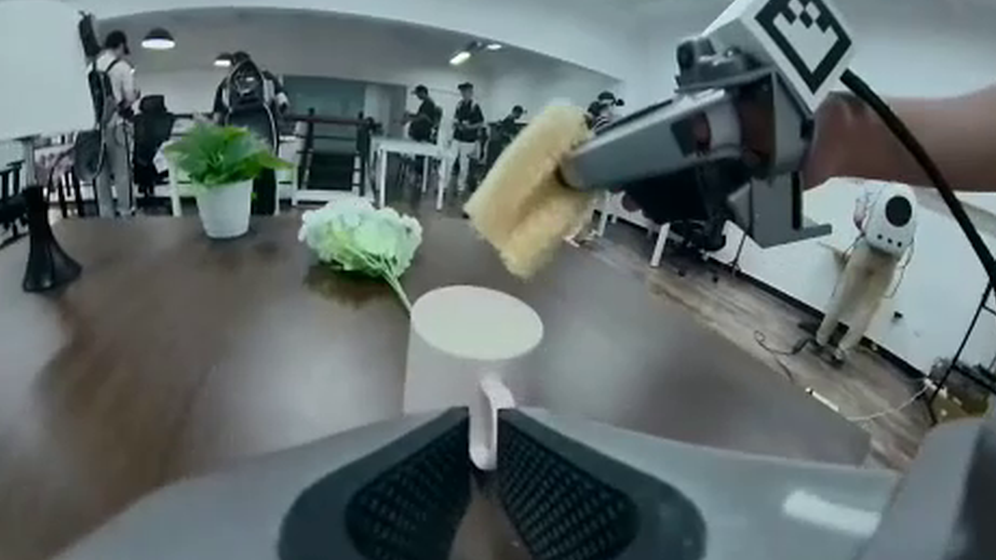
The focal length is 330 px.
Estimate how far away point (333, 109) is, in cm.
402.8
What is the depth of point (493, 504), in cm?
16.8
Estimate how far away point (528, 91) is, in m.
4.745
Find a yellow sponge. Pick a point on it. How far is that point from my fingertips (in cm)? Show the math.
Where the fingertips would meet: pixel (501, 400), depth ≈ 11.0 cm
Yellow sponge: pixel (521, 208), depth ≈ 19.6 cm
Ahead = object depth - fingertip depth = 19.6 - 11.0 = 8.6 cm
Right of the fingertips ≈ 1.8 cm
Down from the fingertips ≈ -7.9 cm
Straight-line distance = sqrt(ahead^2 + right^2 + down^2) = sqrt(8.6^2 + 1.8^2 + (-7.9)^2) = 11.8 cm
